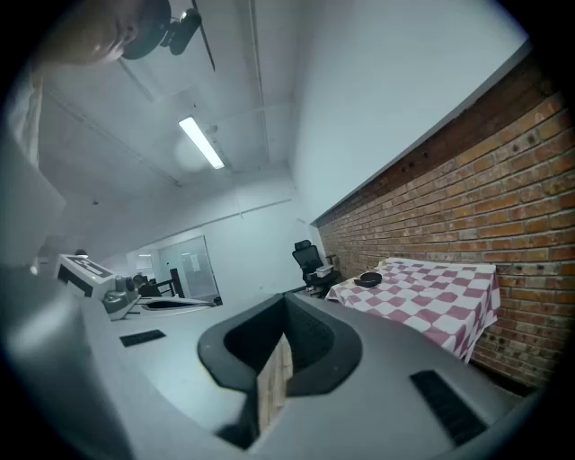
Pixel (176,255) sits 3.05 meters from the camera.
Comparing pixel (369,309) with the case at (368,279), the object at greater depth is the case at (368,279).
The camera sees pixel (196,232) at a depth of 3.06 meters.
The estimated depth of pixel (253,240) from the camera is 3.01 meters.
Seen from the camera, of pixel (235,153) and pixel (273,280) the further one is pixel (273,280).
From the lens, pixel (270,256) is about 2.98 meters away.
